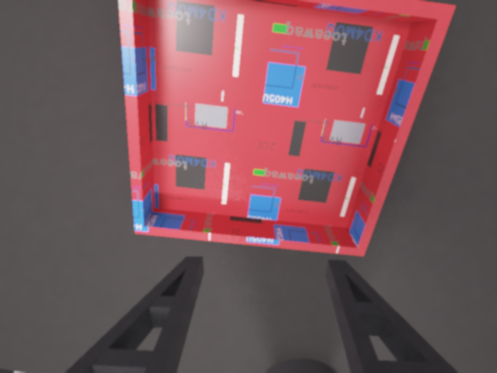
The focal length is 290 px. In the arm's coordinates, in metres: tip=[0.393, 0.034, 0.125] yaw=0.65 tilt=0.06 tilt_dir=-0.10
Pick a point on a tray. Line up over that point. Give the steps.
Tray: at (272, 115)
Where the gripper would land: (256, 130)
Gap right in the picture ≈ 0.011 m
Gap up in the picture ≈ 0.012 m
Picture right, in the arm's axes = (cos(yaw), sin(yaw)) = (cos(0.65), sin(0.65)) = (0.796, 0.605)
Picture up, in the arm's axes = (-sin(yaw), cos(yaw)) = (-0.605, 0.796)
Move = gap right * picture right + gap up * picture up = 0.011 * (0.796, 0.605) + 0.012 * (-0.605, 0.796) = (0.001, 0.016) m
Target = tip + move = (0.393, 0.034) + (0.001, 0.016) = (0.394, 0.050) m
Distance to move = sqrt(0.001^2 + 0.016^2) = 0.016 m
Lined up already (within 0.02 m)? 0.016 < 0.02, so yes
